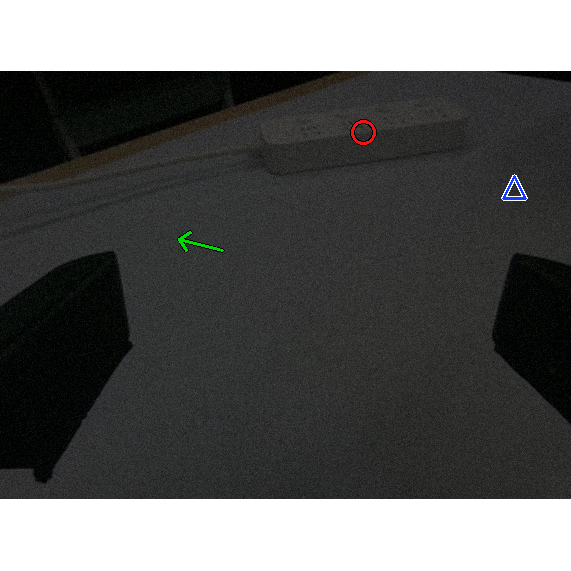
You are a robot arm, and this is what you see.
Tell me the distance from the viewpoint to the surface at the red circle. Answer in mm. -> 365
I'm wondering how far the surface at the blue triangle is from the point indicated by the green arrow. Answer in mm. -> 288
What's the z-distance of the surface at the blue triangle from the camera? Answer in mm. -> 333
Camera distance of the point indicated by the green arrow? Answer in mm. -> 314
